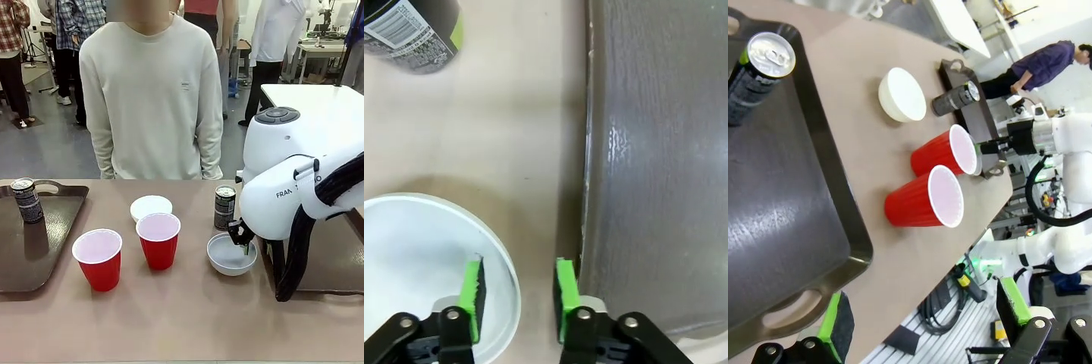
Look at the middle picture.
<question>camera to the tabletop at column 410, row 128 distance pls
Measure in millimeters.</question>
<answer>Around 167 millimeters.</answer>
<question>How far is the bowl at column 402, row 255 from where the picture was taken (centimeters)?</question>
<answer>Maybe 17.8 centimeters.</answer>
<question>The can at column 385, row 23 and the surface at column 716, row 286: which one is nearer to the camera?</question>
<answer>The can at column 385, row 23 is closest.</answer>
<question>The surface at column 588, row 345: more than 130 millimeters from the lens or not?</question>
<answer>No</answer>
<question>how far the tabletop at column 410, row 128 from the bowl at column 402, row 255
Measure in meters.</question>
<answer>Somewhere around 0.081 meters.</answer>
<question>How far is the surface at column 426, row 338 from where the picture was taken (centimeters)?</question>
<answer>About 8.5 centimeters from the camera.</answer>
